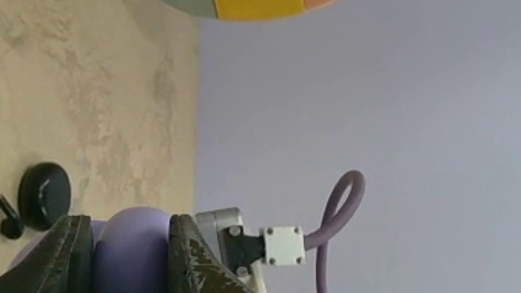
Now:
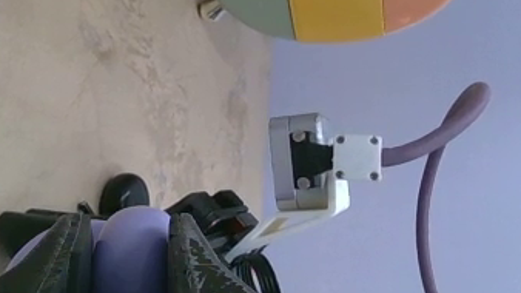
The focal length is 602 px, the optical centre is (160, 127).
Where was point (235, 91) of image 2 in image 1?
[161, 70]
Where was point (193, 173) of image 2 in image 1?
[119, 156]
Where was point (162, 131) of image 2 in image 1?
[84, 116]
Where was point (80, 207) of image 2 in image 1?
out of view
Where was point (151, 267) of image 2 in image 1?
moved
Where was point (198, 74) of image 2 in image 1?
[121, 55]
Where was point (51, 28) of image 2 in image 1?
out of view
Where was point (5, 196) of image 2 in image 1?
out of view
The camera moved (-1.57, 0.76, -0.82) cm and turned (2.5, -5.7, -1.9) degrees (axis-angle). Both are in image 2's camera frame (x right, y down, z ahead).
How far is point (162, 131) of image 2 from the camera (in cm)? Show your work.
In image 1: (84, 116)
Lens distortion: small
Without the rotation = (84, 116) rotated by (-2.5, 5.7, 1.9) degrees = (144, 141)
Disparity in x = 144 − 162 = -18 px
Pixels from centre = 144 − 160 = -16 px
Depth = (focal length × move right − pixels from centre × move ahead) ÷ disparity = (602 × (-1.57) − (-16) × (-0.82)) ÷ (-18) = (-945.14 − 13.12) ÷ (-18) = -958.26 ÷ (-18) = 53.2 cm
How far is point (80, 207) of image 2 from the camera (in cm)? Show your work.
In image 1: out of view, so can't triangulate
Estimated depth ≈ 39.4 cm
